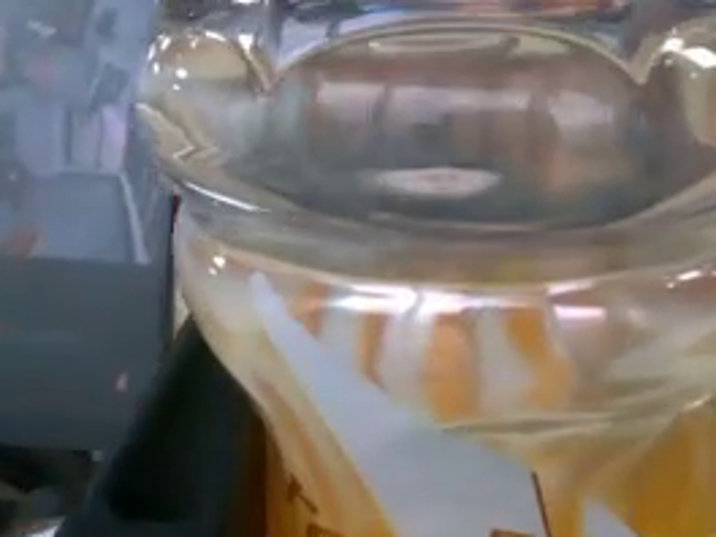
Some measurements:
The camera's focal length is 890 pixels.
What is the depth value of the surface at (112,389)?
a: 0.479 meters
b: 0.902 meters
a
More than 0.3 meters between the camera and the surface at (33,318)?
a: No
b: Yes
b
Estimate the distance from the camera to the surface at (14,93).
a: 0.754 meters
b: 0.495 meters
b
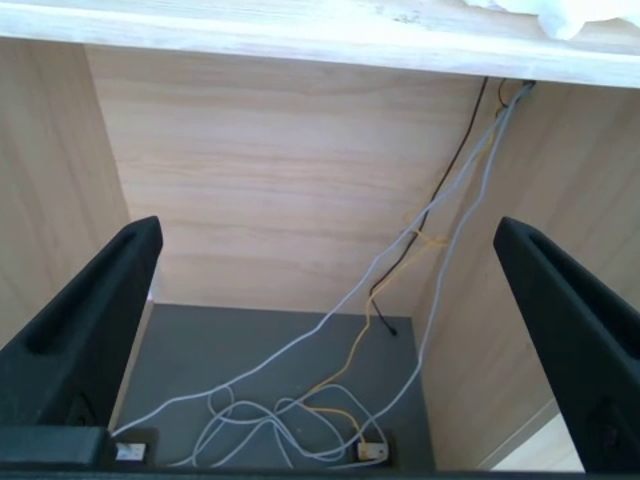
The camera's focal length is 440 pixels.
What is the depth value of the surface at (418,411)?
a: 1.092 meters
b: 0.646 meters
c: 0.382 meters
a
More than 0.25 meters between the camera and the surface at (32,256)?
a: Yes
b: No
a
Estimate the distance from the camera to the surface at (408,32).
a: 0.115 meters
b: 0.537 meters
c: 0.248 meters
c
